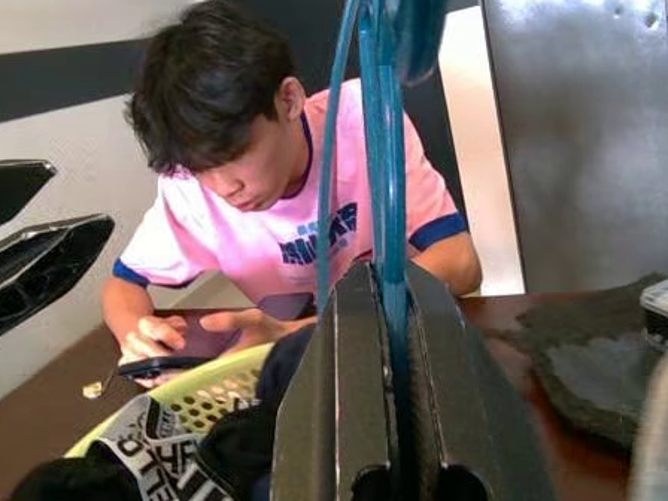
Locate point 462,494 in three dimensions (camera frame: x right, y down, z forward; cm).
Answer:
(1.4, 2.6, 6.6)

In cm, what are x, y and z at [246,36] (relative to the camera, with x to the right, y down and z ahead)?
(-9.6, -23.5, 64.6)

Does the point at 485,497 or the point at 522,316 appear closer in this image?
the point at 485,497

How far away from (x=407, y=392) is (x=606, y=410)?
1.402 ft

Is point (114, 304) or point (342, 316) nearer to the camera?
point (342, 316)

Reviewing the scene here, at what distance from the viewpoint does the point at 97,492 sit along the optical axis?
377mm

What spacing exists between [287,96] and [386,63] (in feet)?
2.068

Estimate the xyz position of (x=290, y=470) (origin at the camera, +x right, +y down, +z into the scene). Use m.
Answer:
(-0.005, 0.024, 0.069)

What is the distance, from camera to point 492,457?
0.220 feet

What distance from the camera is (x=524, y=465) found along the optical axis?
6.8 centimetres

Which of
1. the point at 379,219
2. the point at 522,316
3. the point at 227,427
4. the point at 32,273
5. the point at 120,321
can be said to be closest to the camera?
the point at 379,219

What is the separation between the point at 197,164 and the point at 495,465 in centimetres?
61.9

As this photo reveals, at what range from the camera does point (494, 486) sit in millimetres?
64

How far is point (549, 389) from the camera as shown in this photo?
0.483 m

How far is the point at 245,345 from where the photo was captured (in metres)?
0.579

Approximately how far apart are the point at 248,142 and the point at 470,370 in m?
0.600

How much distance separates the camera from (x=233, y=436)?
39.7 centimetres

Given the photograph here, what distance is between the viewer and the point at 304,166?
778 mm

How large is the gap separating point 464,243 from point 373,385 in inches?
27.60

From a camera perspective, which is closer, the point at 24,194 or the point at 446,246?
the point at 24,194

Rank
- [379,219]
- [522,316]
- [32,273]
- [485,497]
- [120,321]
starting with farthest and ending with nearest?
1. [120,321]
2. [522,316]
3. [32,273]
4. [379,219]
5. [485,497]

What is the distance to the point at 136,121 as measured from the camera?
66.5 cm
